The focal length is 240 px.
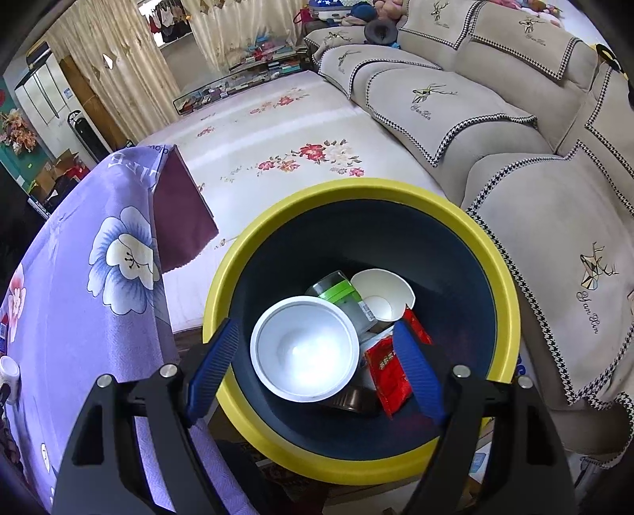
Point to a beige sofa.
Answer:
(515,139)

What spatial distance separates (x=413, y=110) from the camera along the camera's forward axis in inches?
27.41

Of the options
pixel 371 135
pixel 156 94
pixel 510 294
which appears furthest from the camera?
pixel 156 94

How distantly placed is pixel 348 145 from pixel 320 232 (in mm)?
901

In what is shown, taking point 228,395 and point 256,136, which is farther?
point 256,136

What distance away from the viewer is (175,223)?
0.404 m

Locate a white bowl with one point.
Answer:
(305,351)

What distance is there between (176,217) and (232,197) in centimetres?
58.1

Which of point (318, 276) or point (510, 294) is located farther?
point (318, 276)

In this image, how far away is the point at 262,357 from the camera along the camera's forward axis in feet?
0.655

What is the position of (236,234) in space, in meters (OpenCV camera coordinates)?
(-0.278, -0.092, 0.834)

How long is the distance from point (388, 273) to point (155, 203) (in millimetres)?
375

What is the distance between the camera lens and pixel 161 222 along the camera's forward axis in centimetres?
37.5

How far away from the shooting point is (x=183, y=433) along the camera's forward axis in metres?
0.046

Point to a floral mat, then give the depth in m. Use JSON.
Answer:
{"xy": [277, 143], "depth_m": 1.093}

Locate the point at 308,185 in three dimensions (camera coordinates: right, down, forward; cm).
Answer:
(-2.4, -28.2, 89.3)

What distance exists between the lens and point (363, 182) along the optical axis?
0.659ft

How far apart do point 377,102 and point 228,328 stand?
3.670ft

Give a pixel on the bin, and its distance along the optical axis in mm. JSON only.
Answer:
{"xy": [264, 264], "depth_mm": 214}

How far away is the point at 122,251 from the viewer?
17.2cm

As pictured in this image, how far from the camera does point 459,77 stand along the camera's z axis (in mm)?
750

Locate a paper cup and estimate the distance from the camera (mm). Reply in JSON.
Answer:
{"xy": [382, 295], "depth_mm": 286}

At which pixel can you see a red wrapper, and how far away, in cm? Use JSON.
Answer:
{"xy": [386, 370], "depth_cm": 21.5}
